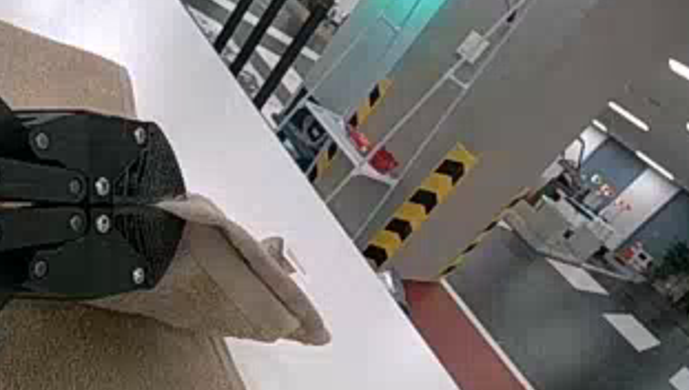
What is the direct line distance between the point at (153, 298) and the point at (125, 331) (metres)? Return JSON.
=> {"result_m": 0.028}
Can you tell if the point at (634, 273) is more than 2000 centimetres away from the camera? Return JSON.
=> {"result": false}
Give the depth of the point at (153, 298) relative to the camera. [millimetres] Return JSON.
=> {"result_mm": 248}
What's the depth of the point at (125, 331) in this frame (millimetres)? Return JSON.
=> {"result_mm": 256}
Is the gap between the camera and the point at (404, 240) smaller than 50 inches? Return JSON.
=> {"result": false}
